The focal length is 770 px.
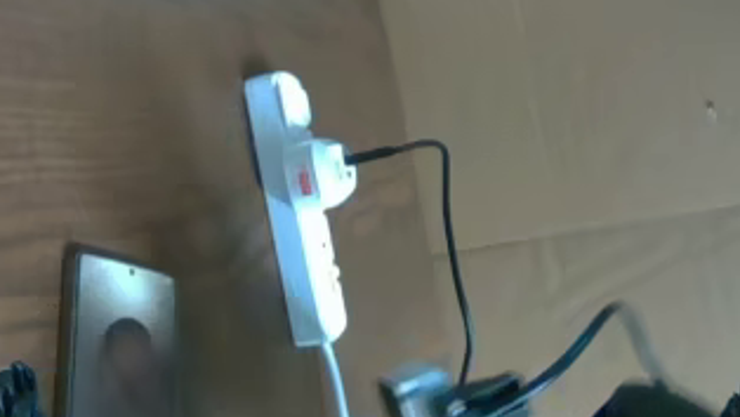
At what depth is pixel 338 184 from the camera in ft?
1.83

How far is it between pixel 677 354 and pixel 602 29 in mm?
388

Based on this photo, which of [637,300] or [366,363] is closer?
[366,363]

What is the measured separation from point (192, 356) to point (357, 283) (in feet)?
0.92

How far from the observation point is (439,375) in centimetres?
34.1

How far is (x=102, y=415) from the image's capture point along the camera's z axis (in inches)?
14.26

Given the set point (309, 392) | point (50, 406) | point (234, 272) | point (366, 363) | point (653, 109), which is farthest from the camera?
point (653, 109)

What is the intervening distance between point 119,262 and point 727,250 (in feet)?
2.34

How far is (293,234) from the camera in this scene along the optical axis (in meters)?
0.56

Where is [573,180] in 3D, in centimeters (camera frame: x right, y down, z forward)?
(24.4, -3.5, 91.2)

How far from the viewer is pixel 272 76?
1.828ft

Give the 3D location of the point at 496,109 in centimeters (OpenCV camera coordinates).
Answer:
(15.5, -12.2, 93.3)

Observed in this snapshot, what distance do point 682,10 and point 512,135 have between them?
0.787ft

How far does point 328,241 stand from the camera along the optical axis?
24.01 inches

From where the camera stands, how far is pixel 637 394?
344 mm

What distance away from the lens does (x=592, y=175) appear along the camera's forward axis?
904 mm

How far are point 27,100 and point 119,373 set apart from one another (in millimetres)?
137

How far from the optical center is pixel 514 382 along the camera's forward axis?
0.34 m

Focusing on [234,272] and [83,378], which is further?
[234,272]

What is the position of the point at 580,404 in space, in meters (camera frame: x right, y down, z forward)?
(0.255, 0.235, 0.938)

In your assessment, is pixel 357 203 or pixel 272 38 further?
pixel 357 203

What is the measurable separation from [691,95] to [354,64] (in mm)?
385

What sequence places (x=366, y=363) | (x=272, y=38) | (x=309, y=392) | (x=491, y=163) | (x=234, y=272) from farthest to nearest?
1. (x=491, y=163)
2. (x=366, y=363)
3. (x=272, y=38)
4. (x=309, y=392)
5. (x=234, y=272)
